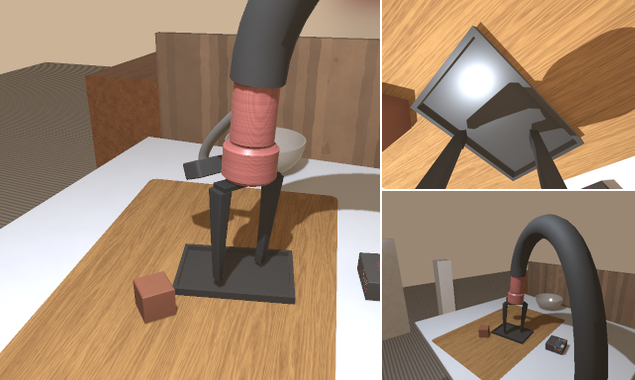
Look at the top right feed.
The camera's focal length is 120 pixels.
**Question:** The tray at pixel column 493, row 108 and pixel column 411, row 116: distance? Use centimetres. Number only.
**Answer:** 9.6

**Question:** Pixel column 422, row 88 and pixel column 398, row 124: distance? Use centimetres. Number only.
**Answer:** 4.5

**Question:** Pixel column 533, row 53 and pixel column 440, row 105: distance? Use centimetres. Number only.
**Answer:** 10.5

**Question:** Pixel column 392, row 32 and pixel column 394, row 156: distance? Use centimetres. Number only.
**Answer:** 16.5

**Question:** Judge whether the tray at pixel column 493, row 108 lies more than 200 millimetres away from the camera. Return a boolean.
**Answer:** false

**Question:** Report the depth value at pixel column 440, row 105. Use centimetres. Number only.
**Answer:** 12.4

